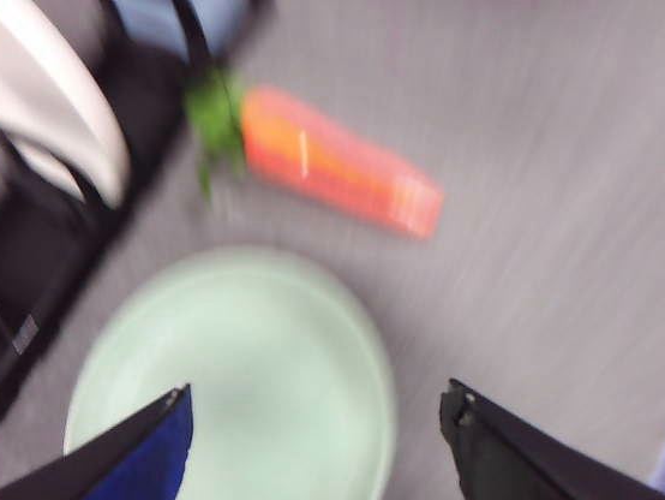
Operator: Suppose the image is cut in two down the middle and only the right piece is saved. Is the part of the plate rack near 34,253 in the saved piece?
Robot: no
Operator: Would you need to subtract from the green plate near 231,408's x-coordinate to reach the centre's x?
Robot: no
